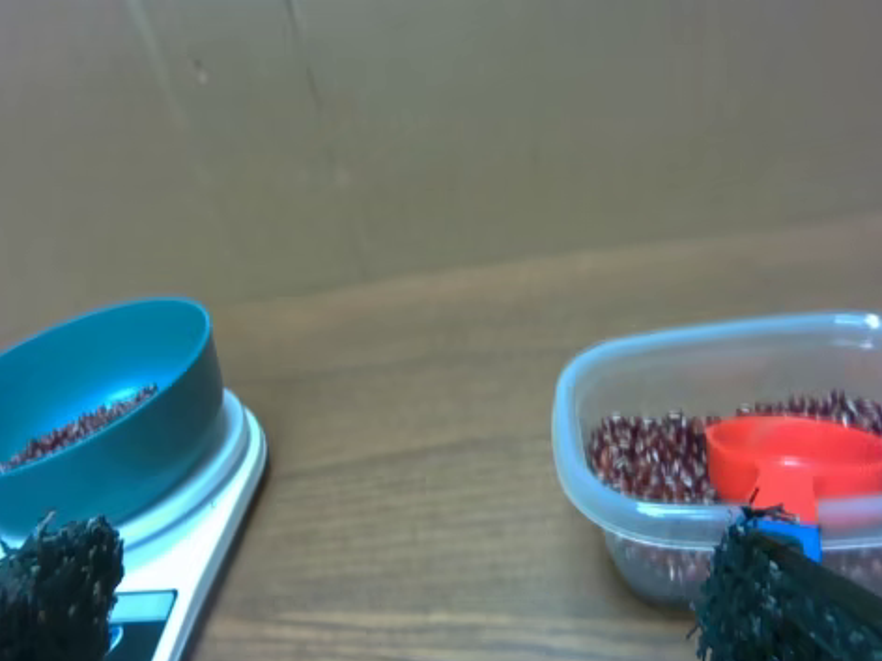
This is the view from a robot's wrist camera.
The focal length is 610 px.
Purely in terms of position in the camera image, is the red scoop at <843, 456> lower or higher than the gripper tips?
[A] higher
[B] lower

[A]

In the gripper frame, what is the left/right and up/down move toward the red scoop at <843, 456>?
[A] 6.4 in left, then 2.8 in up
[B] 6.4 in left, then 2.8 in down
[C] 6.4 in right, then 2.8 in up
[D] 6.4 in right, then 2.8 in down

[D]

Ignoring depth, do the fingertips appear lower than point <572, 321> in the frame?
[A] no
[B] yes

[B]

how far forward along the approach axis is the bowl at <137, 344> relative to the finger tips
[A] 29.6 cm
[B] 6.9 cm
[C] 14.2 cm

[A]

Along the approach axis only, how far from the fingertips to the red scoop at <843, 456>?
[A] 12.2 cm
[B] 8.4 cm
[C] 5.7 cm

[A]

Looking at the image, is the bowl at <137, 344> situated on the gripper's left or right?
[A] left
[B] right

[A]

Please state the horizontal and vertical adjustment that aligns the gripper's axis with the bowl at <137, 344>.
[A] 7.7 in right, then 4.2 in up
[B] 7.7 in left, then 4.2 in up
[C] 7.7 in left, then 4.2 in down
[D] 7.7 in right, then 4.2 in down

[C]

